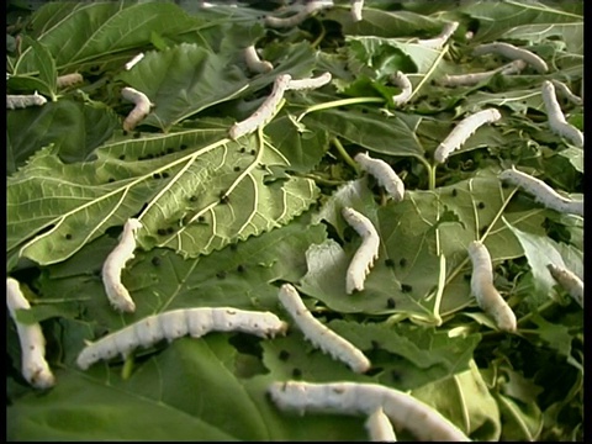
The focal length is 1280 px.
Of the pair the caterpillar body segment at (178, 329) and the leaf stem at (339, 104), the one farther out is the leaf stem.
